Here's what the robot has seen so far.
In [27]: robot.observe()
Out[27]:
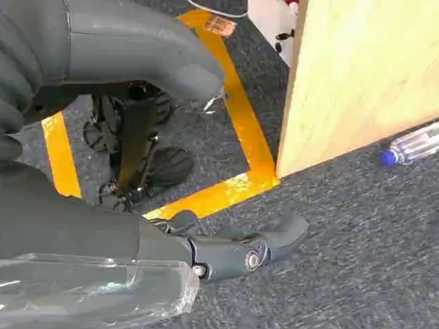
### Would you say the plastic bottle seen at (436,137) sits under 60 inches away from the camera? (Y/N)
Y

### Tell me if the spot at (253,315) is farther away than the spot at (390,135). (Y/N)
N

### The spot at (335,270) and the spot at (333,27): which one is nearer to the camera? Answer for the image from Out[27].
The spot at (333,27)

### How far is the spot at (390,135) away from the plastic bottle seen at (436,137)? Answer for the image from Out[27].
Approx. 3.8 inches

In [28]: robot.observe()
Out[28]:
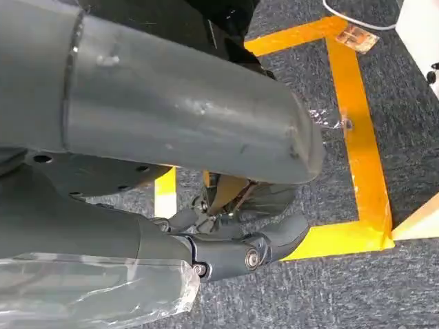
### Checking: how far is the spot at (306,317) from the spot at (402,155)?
Approx. 15.6 inches

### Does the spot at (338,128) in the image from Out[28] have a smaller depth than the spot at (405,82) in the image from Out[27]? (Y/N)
N

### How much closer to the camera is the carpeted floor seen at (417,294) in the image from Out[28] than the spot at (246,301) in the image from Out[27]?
4.1 inches

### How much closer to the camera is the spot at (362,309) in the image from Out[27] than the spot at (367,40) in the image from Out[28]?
5.1 inches

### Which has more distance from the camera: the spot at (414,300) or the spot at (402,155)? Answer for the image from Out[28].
The spot at (402,155)

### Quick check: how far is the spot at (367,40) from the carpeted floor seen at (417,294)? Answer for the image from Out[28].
Approx. 23.3 inches

